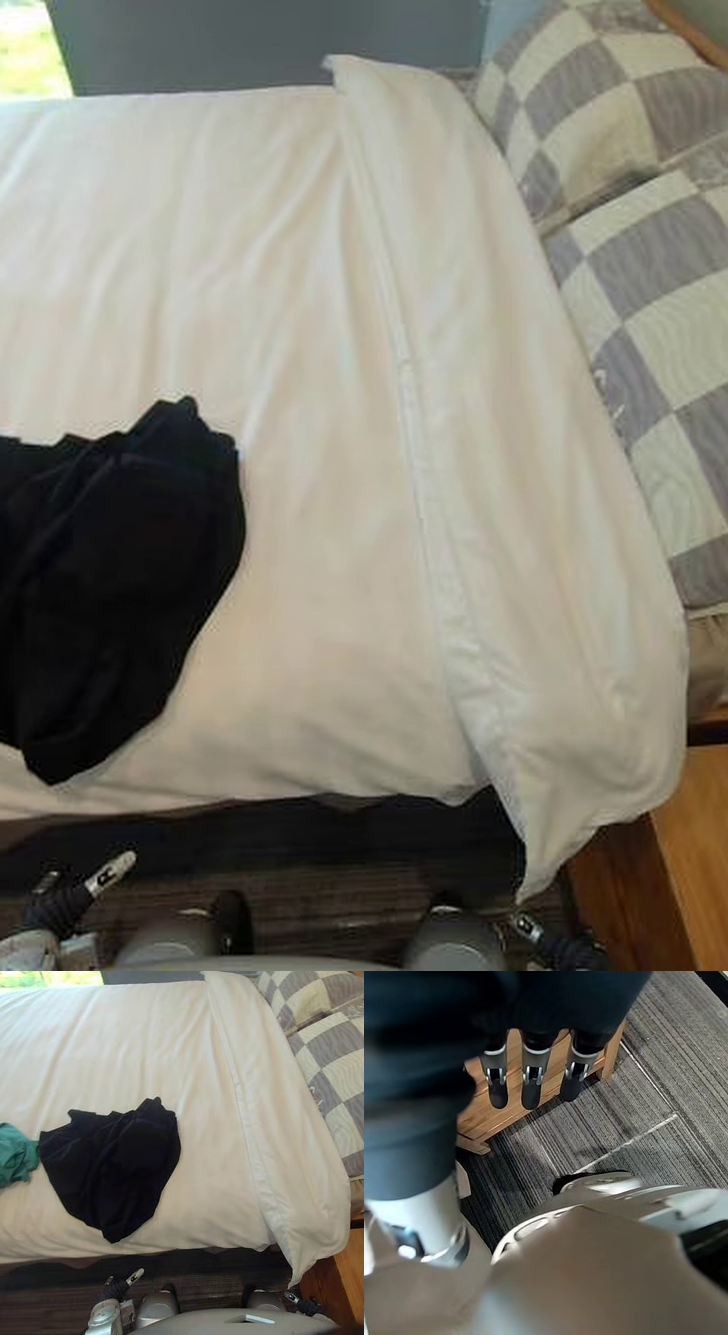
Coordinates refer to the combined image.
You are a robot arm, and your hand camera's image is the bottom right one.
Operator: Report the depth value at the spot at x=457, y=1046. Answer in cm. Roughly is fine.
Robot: 5 centimeters
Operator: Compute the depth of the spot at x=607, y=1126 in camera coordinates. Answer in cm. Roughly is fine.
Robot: 59 centimeters
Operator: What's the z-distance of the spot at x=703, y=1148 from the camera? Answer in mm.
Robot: 556 millimeters
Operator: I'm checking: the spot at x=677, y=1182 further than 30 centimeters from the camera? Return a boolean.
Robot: true
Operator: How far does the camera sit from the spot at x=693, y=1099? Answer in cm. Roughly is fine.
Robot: 58 centimeters
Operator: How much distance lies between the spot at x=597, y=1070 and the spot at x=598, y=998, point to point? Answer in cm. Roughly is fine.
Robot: 54 centimeters
